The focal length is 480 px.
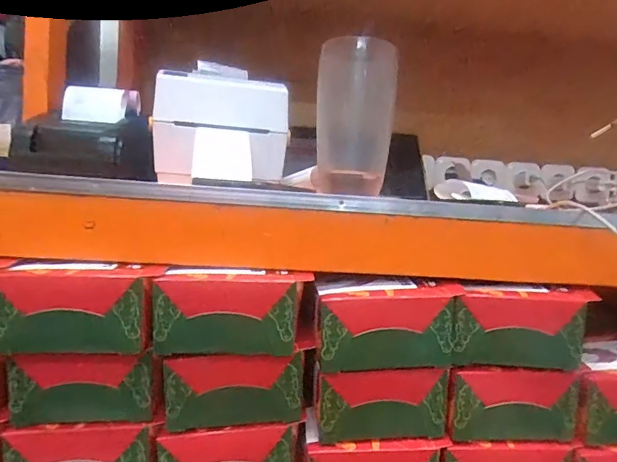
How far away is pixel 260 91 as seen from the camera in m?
0.645

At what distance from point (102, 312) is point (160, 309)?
42mm

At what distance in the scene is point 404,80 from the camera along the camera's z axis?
1.163 m

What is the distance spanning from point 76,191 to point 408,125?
0.983m

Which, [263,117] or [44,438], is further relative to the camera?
[263,117]

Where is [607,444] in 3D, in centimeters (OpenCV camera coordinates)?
(25.9, 18.4, 40.2)

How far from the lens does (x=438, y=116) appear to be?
1175 mm

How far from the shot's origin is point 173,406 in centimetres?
39.1

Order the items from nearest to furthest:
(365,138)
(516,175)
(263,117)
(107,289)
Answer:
1. (107,289)
2. (365,138)
3. (263,117)
4. (516,175)

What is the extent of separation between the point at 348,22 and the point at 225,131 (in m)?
0.641

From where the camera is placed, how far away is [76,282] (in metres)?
0.365

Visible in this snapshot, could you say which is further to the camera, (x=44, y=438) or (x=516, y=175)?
(x=516, y=175)

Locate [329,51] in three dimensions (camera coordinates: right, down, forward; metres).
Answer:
(0.022, -0.187, 0.497)

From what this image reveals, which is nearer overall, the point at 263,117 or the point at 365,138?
the point at 365,138

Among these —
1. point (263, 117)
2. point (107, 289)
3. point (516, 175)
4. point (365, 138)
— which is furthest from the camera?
point (516, 175)

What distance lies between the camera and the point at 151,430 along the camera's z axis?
396mm

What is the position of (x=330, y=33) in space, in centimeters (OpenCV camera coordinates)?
(5.3, -46.3, 111.1)

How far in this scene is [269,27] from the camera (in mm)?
1080

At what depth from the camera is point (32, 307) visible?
1.196 ft

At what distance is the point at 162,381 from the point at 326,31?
3.081ft

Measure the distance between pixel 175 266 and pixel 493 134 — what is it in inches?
37.40

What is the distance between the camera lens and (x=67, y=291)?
0.365m

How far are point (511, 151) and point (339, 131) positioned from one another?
2.490 ft
